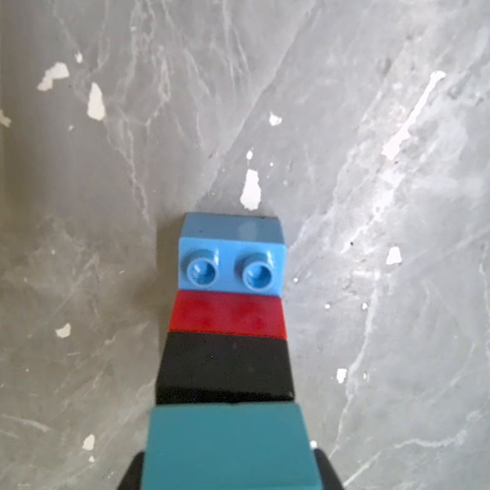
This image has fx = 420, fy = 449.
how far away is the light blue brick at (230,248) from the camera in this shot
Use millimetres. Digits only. 120
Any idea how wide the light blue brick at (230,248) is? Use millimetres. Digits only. 31
